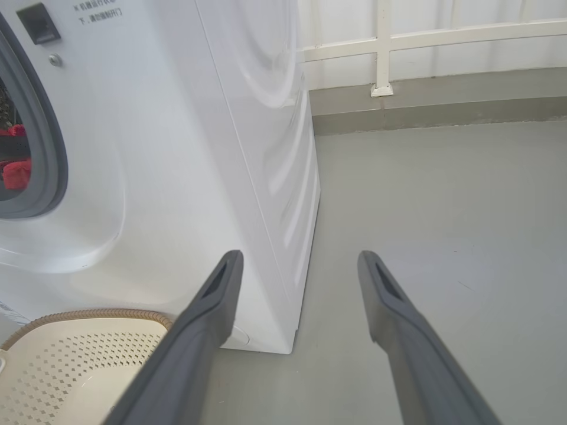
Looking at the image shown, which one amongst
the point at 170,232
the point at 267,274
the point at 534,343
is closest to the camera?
the point at 170,232

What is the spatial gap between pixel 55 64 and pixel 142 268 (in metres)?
0.201

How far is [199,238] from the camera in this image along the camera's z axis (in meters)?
0.254

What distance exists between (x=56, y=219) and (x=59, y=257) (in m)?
0.072

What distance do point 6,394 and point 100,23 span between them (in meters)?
0.488

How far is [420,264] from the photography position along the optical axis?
0.490 meters

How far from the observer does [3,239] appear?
1.186 feet

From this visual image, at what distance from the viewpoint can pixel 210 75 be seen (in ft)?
0.631

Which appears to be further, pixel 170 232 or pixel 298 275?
pixel 298 275

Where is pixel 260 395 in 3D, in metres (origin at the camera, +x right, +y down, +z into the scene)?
(-0.031, 0.246, 0.382)

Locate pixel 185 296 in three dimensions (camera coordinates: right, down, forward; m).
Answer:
(-0.112, 0.097, 0.332)

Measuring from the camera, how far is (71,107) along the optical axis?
0.686ft

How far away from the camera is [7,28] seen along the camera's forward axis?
0.179 meters

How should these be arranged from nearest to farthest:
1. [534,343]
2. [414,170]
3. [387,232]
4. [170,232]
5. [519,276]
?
[170,232]
[534,343]
[519,276]
[387,232]
[414,170]

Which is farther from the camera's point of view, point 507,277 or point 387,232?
point 387,232

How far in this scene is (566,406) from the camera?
0.302 meters

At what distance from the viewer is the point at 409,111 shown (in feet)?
2.595

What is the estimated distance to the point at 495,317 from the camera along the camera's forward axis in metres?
0.397

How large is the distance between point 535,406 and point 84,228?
550 mm

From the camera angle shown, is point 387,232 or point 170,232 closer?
point 170,232

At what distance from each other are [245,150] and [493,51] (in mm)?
970

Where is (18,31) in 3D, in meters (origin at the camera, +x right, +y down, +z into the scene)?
(-0.170, -0.116, 0.178)

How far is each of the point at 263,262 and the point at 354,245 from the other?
0.981ft
